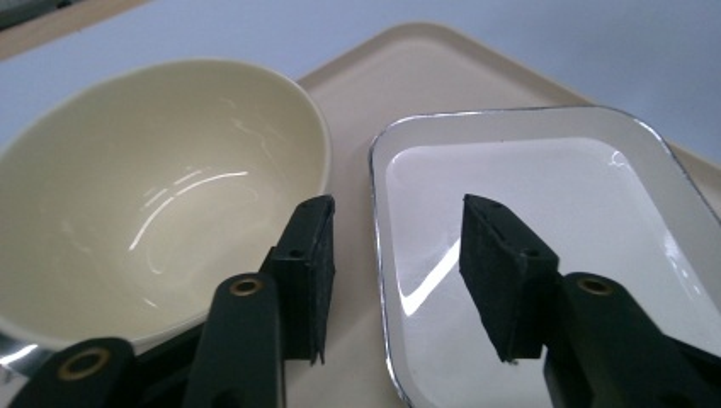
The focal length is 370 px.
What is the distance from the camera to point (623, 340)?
0.055 m

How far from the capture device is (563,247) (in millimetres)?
178

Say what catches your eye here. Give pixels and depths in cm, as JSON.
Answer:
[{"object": "white dish", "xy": [545, 211], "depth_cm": 19.0}, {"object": "cream bowl", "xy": [152, 194], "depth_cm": 18.9}]

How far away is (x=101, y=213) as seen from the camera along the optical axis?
16.4cm

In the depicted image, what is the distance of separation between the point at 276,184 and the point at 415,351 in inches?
4.22

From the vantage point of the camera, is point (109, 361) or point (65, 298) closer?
point (109, 361)

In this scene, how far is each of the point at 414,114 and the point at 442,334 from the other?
0.434 ft

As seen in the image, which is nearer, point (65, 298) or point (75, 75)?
point (65, 298)

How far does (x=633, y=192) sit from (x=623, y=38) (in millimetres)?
149

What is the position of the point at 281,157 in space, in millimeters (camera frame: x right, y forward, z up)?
(-38, 178, 23)

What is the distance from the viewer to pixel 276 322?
2.39 inches

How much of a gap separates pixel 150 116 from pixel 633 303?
0.185m

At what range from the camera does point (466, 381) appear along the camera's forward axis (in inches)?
5.81

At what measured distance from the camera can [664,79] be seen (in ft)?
0.802

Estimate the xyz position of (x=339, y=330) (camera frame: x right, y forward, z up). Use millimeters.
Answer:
(-10, 160, -55)

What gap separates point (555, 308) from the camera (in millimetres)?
70

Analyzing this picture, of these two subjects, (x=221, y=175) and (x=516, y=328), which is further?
(x=221, y=175)

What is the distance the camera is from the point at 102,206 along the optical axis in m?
0.164
